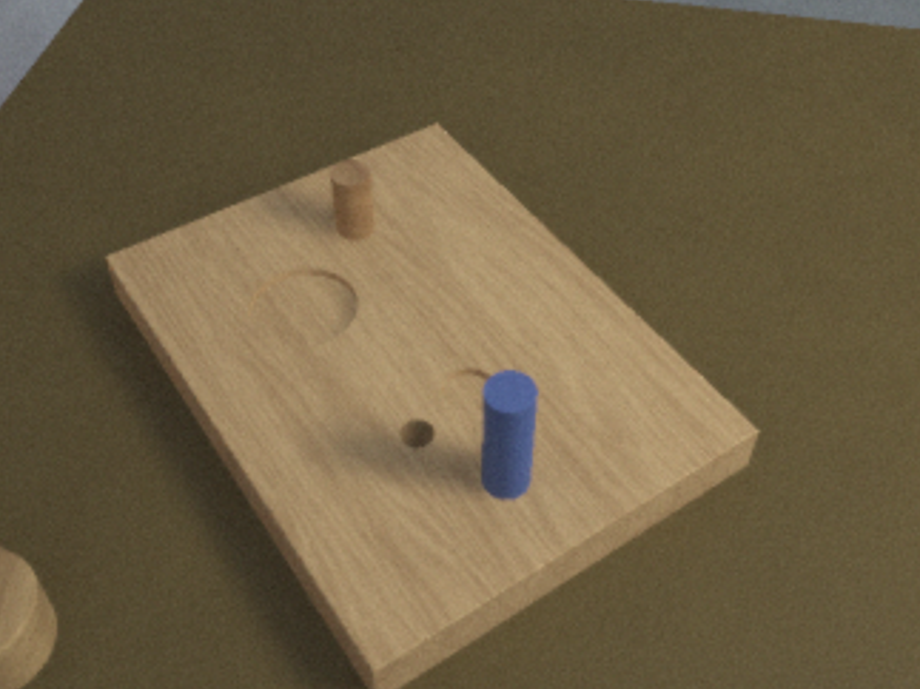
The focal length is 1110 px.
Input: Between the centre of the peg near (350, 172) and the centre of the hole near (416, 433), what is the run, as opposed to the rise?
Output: 9.9 cm
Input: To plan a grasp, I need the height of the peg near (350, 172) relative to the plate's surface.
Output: 2.7 cm
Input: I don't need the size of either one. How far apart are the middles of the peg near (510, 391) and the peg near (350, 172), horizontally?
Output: 12.5 cm
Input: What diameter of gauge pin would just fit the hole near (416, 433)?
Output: 1.1 cm
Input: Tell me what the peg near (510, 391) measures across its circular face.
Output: 1.5 cm
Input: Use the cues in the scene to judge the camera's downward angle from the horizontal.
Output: 49 degrees
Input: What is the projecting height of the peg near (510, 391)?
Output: 4.3 cm
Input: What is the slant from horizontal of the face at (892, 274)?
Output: 0 degrees
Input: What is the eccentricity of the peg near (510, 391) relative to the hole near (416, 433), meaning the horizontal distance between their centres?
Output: 3.3 cm
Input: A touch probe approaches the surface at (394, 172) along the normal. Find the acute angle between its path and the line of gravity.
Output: 0 degrees
